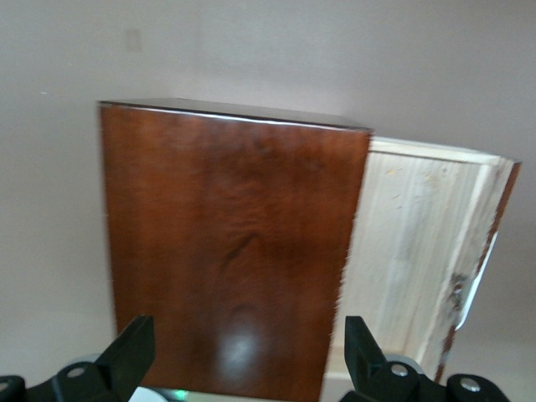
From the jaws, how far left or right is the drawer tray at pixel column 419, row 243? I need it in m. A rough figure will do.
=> Right by 0.21 m
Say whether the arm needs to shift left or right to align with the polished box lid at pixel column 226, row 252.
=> Left
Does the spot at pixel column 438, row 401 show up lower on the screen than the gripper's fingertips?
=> Yes
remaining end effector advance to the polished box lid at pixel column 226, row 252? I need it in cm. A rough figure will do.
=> Around 18 cm
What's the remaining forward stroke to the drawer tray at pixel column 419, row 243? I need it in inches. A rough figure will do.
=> Around 11 in
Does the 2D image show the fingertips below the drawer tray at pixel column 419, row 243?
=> Yes
